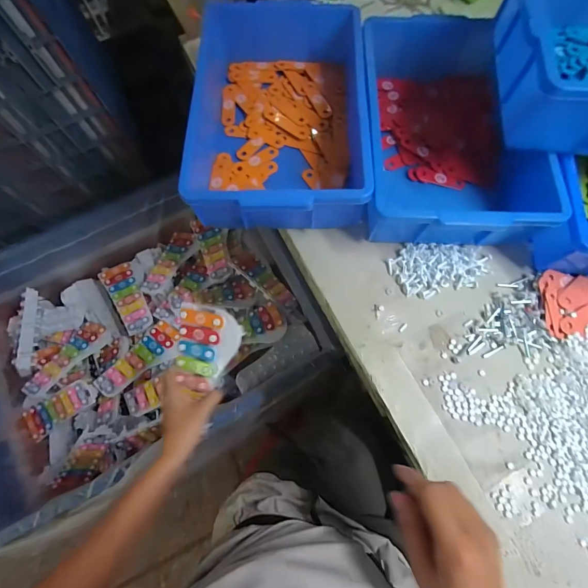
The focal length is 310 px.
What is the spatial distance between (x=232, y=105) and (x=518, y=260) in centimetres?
53.5

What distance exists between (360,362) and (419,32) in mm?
547

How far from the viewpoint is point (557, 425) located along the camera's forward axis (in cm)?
39.1

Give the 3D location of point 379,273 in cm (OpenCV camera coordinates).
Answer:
(12.6, -3.1, 45.6)

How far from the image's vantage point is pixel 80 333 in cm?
87.7

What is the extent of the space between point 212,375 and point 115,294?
582 mm

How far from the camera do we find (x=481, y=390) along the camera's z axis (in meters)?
0.405

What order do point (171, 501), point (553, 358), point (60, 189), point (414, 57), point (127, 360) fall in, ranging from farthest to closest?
point (171, 501) > point (60, 189) > point (127, 360) > point (414, 57) > point (553, 358)

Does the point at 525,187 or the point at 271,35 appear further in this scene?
the point at 271,35

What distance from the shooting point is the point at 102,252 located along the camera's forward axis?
3.128ft

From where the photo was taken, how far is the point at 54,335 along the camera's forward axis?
0.916 metres

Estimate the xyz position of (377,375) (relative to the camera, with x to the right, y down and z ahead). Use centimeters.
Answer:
(11.1, 10.8, 40.7)

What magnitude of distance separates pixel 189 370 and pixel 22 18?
700mm

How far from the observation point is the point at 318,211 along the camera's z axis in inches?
16.55

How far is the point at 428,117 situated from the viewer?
531 mm

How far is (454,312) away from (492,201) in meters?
0.187

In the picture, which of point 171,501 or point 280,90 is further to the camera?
point 171,501

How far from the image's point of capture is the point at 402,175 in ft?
1.653

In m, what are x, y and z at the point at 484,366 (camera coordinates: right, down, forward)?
(0.257, 0.098, 0.414)

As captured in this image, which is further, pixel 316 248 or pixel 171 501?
pixel 171 501

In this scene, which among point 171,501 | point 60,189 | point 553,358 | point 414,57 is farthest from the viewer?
point 171,501

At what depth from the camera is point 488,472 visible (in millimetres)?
374

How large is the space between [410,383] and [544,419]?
17.2cm
